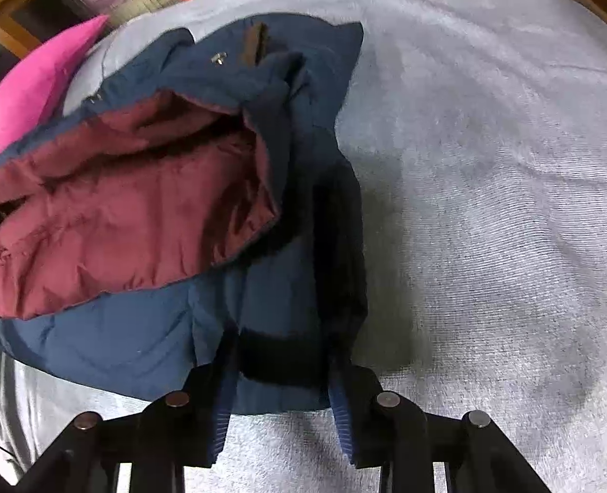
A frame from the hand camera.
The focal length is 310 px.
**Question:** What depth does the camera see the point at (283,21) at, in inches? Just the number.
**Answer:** 8.3

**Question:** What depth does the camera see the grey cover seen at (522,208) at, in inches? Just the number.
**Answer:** 4.8

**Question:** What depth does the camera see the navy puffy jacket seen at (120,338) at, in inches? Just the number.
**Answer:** 5.3

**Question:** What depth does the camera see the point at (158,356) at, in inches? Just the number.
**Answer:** 5.1

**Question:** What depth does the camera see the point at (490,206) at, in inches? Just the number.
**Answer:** 5.0

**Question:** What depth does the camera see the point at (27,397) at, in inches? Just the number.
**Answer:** 7.4

